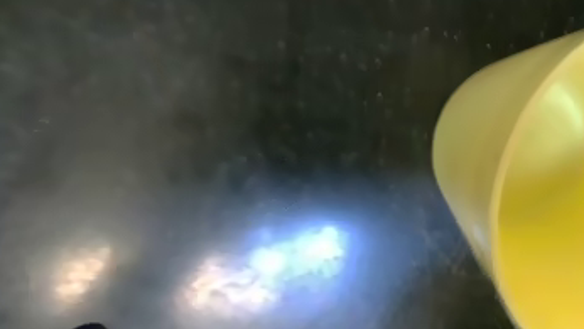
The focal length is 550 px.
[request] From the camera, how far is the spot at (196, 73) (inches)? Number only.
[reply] 6.9
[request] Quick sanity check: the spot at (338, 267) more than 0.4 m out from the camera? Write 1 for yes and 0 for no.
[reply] 0
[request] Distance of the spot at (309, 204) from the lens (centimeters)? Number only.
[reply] 18.3
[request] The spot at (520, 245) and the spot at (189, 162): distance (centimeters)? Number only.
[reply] 11.0
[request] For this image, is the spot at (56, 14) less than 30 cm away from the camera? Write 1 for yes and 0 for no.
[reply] 1
